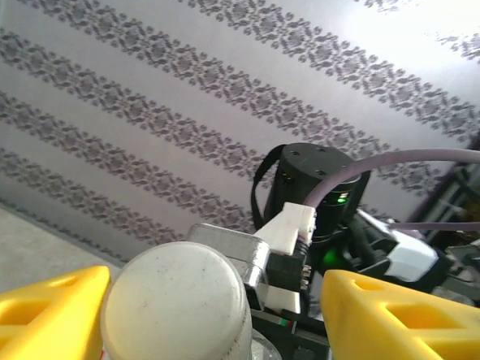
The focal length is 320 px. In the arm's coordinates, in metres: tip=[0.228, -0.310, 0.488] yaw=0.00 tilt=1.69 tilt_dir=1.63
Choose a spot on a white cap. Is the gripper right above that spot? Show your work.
White cap: at (175, 305)
Going straight down, the gripper lands at: (217, 284)
Offset right in the picture: about -0.011 m
Offset up in the picture: about -0.012 m
Picture right, in the arm's axes = (cos(yaw), sin(yaw)) = (cos(0.00), sin(0.00)) = (1.000, 0.000)
Picture up, in the arm's axes = (-sin(yaw), cos(yaw)) = (0.000, 1.000)
Move = offset right * picture right + offset up * picture up = -0.011 * (1.000, 0.000) + (-0.012) * (0.000, 1.000) = (-0.011, -0.012) m
Goal = tip + move = (0.228, -0.310) + (-0.011, -0.012) = (0.217, -0.322) m
Distance to move = sqrt((-0.011)^2 + (-0.012)^2) = 0.016 m
Lined up (within 0.02 m)? 0.016 < 0.02, so yes
